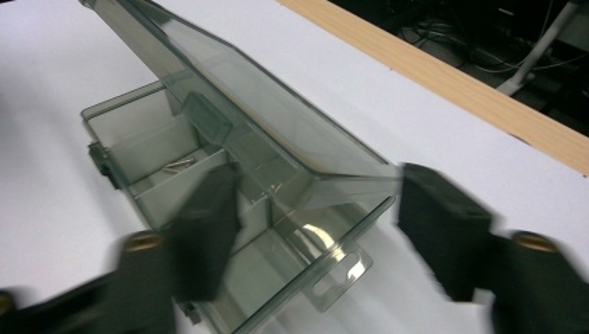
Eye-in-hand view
Operator: Which of the spot at pixel <500, 71> or the spot at pixel <422, 277> is the shorter distance from the camera? Answer in a sentence.
Robot: The spot at pixel <422, 277> is closest.
Operator: Looking at this photo, what's the depth of the spot at pixel <197, 170>? Answer in cm. A rough figure will do. Tell me briefly.
Robot: Close to 20 cm.
Operator: Compute the depth of the spot at pixel <20, 77> in camera coordinates. Answer in cm. A rough figure will do. Answer in a sentence.
Robot: Its depth is about 31 cm.
Operator: Which is farther away in this picture, the spot at pixel <556, 27> or the spot at pixel <468, 93>? Answer in a sentence.
Robot: I think the spot at pixel <556, 27>.
Operator: What's the camera depth reading for the spot at pixel <510, 199>? Answer in cm. A rough figure will do. Tell me briefly.
Robot: Roughly 24 cm.
Operator: The spot at pixel <500, 71> is how far from the spot at pixel <422, 277>? Answer in cm. A rough figure will do. Answer in a sentence.
Robot: It's about 162 cm.
